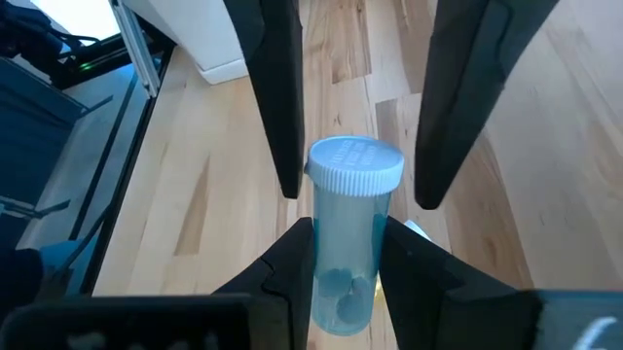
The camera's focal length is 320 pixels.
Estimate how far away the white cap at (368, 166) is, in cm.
8.6
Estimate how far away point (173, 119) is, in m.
0.417
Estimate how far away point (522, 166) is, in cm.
22.7
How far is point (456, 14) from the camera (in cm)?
6.9
